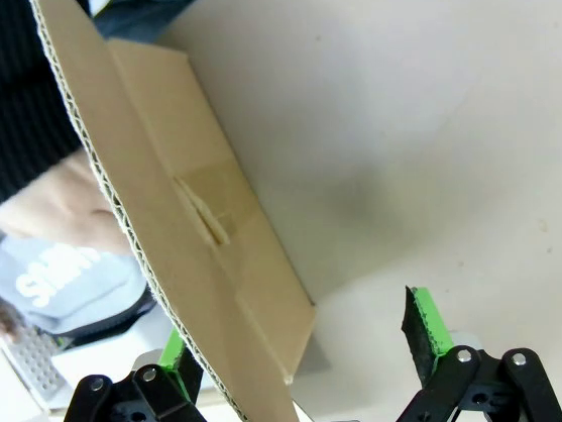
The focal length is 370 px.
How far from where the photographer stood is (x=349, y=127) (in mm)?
267

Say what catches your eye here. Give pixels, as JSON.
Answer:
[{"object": "pack", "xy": [64, 284]}]

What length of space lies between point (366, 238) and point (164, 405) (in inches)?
8.78

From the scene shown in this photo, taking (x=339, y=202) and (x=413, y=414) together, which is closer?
(x=413, y=414)

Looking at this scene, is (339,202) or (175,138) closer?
(175,138)

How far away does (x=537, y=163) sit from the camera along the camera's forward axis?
230 millimetres

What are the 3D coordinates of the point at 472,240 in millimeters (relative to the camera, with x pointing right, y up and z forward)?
(149, -23, 259)

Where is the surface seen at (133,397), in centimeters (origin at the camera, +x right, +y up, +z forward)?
(-4.5, -5.5, 9.4)

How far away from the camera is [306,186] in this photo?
0.942 feet

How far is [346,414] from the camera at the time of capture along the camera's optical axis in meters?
0.332

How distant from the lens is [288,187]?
292mm

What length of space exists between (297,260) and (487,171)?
16.9 centimetres

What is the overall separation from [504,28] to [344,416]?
0.381 m

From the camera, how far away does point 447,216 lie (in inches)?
10.29

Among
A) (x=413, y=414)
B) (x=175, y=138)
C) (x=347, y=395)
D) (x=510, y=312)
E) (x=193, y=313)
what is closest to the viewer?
(x=413, y=414)

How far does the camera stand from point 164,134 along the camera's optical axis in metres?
0.206

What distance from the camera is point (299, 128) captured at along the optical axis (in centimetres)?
27.8

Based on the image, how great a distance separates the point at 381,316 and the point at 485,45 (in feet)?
0.765
